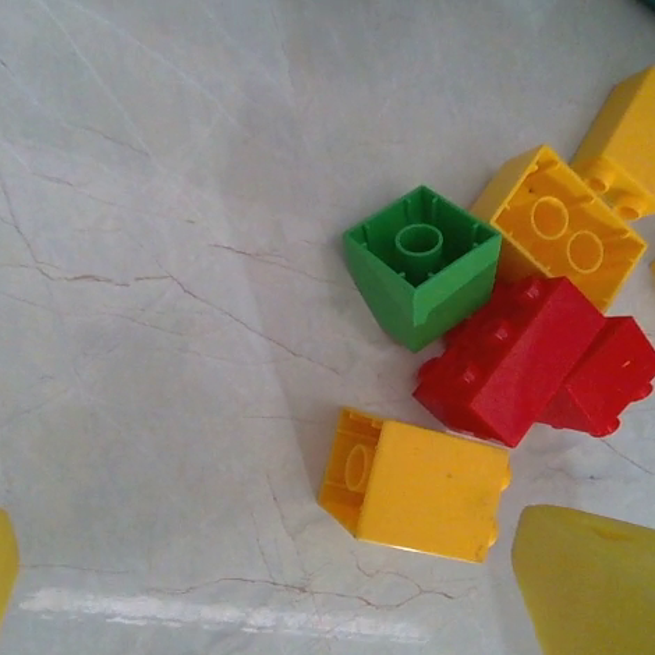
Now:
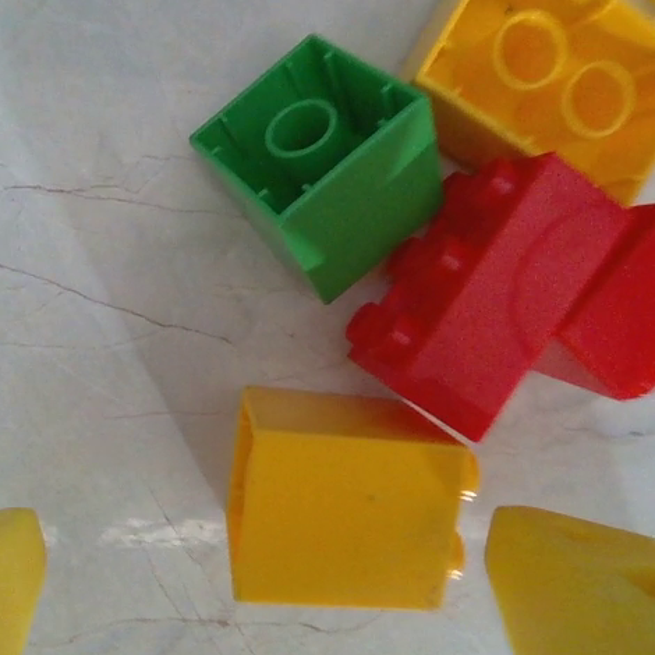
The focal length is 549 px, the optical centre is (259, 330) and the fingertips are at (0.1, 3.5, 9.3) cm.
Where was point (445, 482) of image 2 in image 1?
[493, 474]
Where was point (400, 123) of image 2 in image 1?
[488, 246]
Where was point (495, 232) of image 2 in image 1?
[531, 318]
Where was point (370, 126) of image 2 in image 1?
[457, 245]
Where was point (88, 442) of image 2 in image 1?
[229, 432]
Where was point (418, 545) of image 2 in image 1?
[475, 514]
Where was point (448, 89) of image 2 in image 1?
[505, 232]
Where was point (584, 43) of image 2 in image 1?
[576, 219]
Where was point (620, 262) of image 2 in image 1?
[600, 347]
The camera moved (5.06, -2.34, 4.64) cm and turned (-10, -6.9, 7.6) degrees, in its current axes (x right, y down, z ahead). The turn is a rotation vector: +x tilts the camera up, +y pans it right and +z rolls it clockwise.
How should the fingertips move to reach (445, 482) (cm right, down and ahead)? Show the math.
In image 1: (493, 474)
Lens distortion: small
Without the rotation = (493, 474) rotated by (10, 6.9, -7.6) degrees = (580, 344)
Disparity in y = 344 − 482 = -138 px
Pixels from centre = 344 − 330 = 14 px
Depth = (focal length × move down − pixels from centre × move ahead) ÷ disparity = (549 × (-2.34) − 14 × 4.64) ÷ (-138) = (-1284.66 − 64.96) ÷ (-138) = -1349.62 ÷ (-138) = 9.8 cm
Right of the camera = (x − centre x) × depth ÷ focal length = (445 − 259) × 9.8 ÷ 549 = 3.3 cm
Down from the camera = (y − centre y) × depth ÷ focal length = (482 − 330) × 9.8 ÷ 549 = 2.7 cm
Offset = (right, down, depth) − fingertips = (3.3, 2.7, 9.8) − (0.1, 3.5, 9.3) = (3.2, -0.8, 0.5) cm
Between the fingers? maybe
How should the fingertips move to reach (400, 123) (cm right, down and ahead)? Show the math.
In image 1: (488, 246)
Lens distortion: small
Without the rotation = (488, 246) rotated by (10, 6.9, -7.6) degrees = (563, 97)
Disparity in x = 563 − 400 = 163 px
Pixels from centre = 563 − 259 = 304 px
Depth = (focal length × move right − pixels from centre × move ahead) ÷ disparity = (549 × 5.06 − 304 × 4.64) ÷ 163 = (2777.94 − 1410.56) ÷ 163 = 1367.38 ÷ 163 = 8.4 cm
Right of the camera = (x − centre x) × depth ÷ focal length = (400 − 259) × 8.4 ÷ 549 = 2.2 cm
Down from the camera = (y − centre y) × depth ÷ focal length = (123 − 330) × 8.4 ÷ 549 = -3.2 cm
Offset = (right, down, depth) − fingertips = (2.2, -3.2, 8.4) − (0.1, 3.5, 9.3) = (2.1, -6.7, -0.9) cm
Between the fingers? no
